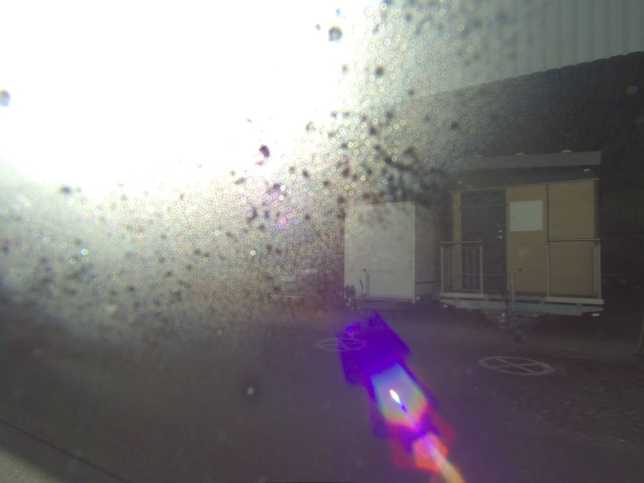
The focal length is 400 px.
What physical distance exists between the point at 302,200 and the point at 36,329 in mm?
15950

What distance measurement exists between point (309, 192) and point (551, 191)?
548 inches

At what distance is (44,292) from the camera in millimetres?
12727

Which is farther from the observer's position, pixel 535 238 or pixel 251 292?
pixel 251 292

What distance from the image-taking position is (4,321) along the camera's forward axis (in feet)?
27.7

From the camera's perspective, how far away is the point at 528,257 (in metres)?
7.63

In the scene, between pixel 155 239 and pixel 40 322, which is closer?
pixel 40 322

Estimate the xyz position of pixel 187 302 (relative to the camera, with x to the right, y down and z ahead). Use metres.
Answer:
(-4.07, 1.75, 11.73)

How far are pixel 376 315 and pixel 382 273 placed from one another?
1501 millimetres

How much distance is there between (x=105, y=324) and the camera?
814 cm

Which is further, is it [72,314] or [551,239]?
[72,314]

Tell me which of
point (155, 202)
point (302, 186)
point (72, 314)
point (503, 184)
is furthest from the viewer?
point (155, 202)

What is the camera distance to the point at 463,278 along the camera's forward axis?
8.18m

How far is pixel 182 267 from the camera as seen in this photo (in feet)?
44.1

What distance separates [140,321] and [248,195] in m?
12.6

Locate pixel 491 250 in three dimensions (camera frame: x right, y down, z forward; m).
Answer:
(3.38, 0.16, 8.02)

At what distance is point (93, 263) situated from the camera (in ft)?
44.9

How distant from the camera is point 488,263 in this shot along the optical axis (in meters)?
8.02

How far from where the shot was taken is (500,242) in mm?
7919

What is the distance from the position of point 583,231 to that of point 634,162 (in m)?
9.78

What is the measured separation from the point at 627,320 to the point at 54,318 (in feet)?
41.5

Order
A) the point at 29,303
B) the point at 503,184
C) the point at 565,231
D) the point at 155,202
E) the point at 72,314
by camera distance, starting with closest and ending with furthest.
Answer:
the point at 565,231, the point at 503,184, the point at 72,314, the point at 29,303, the point at 155,202

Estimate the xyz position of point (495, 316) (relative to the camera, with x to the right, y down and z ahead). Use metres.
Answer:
(2.75, 1.14, 6.34)
